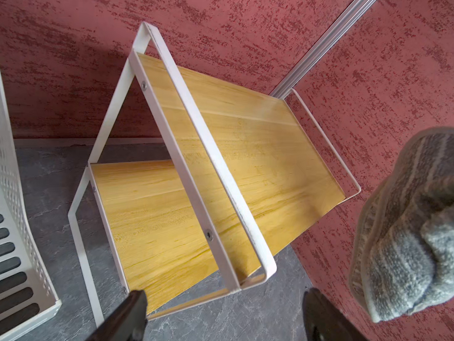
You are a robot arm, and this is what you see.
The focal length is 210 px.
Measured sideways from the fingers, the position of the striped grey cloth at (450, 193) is 0.14 meters to the right.
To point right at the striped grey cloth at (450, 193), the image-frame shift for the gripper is up.
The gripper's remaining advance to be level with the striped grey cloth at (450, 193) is 0.05 meters.
